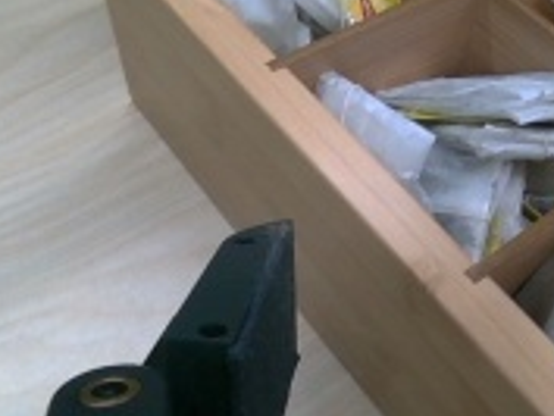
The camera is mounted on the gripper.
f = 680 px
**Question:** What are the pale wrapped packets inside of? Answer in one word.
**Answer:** Box

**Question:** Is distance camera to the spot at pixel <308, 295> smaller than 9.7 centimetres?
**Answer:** no

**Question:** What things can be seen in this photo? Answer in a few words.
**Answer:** Wooden box, wrapped packets, table, black gripper finger

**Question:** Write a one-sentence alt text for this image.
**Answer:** A black gripper finger beside an open wooden box with compartments holding wrapped packets.

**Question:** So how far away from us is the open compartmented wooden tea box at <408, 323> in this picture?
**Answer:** 14.5 centimetres

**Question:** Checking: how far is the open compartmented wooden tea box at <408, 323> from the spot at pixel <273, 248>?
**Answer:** 6.0 centimetres

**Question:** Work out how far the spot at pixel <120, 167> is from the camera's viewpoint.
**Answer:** 24.5 centimetres

